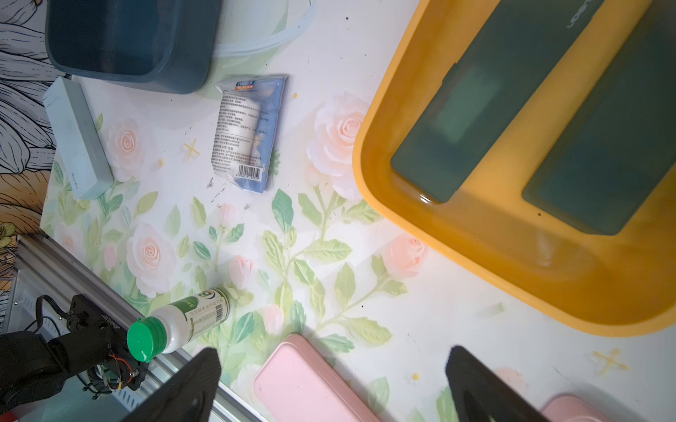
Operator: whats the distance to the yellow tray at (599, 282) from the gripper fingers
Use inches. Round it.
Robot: Around 10 inches.
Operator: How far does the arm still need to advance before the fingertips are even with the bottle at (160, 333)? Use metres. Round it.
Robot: Around 0.11 metres.
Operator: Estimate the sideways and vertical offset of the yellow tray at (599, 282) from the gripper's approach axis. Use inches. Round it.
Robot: 9 inches to the right, then 2 inches down.
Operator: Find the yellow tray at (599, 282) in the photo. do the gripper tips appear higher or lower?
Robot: Lower.
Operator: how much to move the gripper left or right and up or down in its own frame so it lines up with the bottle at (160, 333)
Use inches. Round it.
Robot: 7 inches to the left, then 5 inches down.
